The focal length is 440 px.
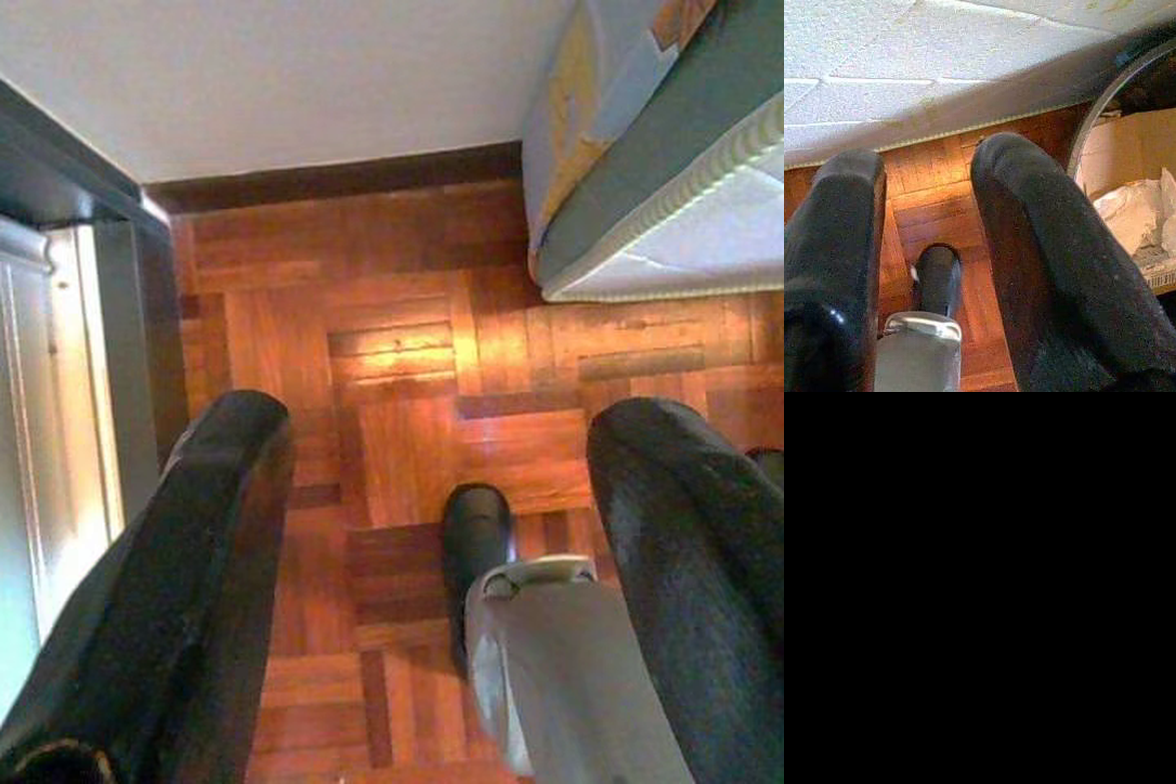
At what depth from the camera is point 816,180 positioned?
7.5 centimetres

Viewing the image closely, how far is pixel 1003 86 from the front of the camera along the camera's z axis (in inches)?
17.89

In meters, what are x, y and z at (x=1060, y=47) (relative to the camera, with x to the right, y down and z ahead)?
(0.063, -0.118, 0.365)

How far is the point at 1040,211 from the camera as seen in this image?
6.9 centimetres

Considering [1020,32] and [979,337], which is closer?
[1020,32]

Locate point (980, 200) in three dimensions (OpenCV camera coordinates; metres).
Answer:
(0.000, 0.001, 0.100)

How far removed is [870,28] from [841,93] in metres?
0.109

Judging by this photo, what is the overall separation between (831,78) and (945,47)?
0.081 m

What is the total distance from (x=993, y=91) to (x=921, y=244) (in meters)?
0.308

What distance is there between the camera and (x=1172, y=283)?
511 mm

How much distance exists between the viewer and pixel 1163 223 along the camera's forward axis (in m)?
0.551

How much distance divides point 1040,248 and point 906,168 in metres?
0.627

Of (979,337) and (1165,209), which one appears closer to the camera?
(1165,209)

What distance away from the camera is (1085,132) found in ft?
1.257

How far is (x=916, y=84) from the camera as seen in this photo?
0.362 metres

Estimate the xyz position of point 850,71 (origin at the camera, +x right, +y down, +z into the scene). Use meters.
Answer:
(-0.088, -0.085, 0.291)

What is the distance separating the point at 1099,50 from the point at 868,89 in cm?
20.7

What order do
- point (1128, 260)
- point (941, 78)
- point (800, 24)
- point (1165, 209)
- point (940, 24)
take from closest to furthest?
point (1128, 260) < point (800, 24) < point (940, 24) < point (941, 78) < point (1165, 209)

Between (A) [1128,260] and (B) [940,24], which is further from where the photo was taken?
(B) [940,24]

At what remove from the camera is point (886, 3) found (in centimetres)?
21.9

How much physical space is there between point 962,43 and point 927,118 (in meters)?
0.237

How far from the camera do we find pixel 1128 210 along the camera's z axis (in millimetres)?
548

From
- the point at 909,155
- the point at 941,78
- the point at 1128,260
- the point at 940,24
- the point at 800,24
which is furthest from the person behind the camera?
the point at 909,155
